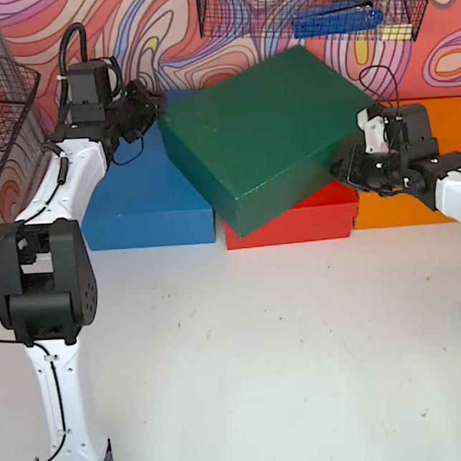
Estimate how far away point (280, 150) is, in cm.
88.2
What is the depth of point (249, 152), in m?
0.880
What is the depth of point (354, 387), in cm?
87.1
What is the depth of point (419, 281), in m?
0.993
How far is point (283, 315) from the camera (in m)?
0.949
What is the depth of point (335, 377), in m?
0.883
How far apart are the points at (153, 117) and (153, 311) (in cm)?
35.4
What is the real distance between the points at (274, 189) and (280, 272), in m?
0.235
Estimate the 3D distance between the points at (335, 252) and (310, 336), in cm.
18.7
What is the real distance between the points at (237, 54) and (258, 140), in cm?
29.8
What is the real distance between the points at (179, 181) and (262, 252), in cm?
21.7
